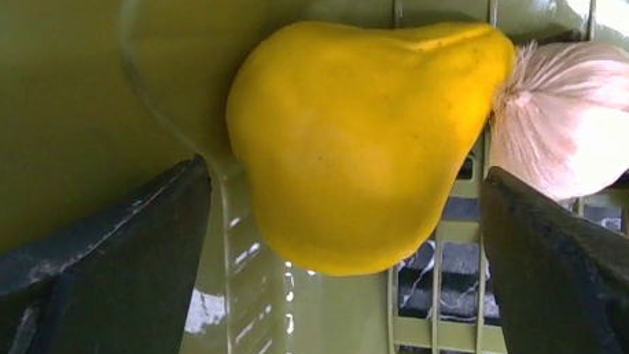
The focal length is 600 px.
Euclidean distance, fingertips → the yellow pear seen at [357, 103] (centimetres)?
1.9 cm.
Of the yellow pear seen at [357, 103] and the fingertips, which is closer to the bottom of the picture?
The fingertips.
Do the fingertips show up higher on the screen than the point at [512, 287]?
Yes.
